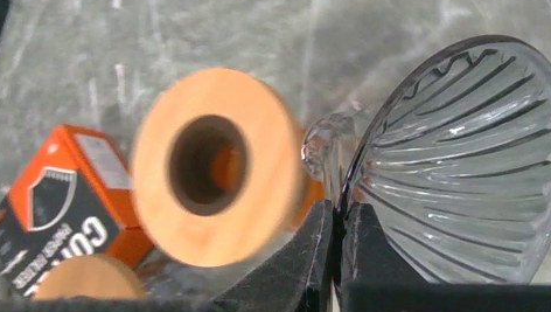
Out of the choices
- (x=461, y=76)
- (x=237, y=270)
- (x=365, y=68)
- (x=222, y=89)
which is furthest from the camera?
(x=237, y=270)

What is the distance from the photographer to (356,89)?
0.42 m

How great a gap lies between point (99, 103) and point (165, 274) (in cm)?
19.9

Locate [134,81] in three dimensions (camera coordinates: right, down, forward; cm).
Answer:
(-14.1, -7.7, 55.4)

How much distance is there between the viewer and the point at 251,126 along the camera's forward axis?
11.98 inches

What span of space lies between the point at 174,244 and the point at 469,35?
269 millimetres

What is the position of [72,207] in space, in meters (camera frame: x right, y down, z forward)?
(-0.180, 0.046, 0.499)

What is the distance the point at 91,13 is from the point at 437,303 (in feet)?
2.05

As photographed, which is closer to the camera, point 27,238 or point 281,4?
point 281,4

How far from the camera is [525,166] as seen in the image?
177 millimetres

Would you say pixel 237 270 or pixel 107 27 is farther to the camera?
pixel 107 27

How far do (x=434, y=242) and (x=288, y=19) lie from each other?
1.079ft

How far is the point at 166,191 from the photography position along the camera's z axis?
0.33m

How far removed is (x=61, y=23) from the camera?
62.0 cm

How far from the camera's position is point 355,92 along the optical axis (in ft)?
1.39

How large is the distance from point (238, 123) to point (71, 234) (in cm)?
26.5

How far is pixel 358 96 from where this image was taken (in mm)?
423

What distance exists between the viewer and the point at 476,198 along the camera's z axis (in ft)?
0.59

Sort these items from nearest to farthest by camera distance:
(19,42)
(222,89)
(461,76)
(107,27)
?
(461,76) → (222,89) → (107,27) → (19,42)

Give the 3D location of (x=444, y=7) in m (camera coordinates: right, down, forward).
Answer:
(0.136, -0.120, 0.391)

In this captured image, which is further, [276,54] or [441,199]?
[276,54]

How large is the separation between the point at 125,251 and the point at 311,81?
0.23m

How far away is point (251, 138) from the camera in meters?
0.30
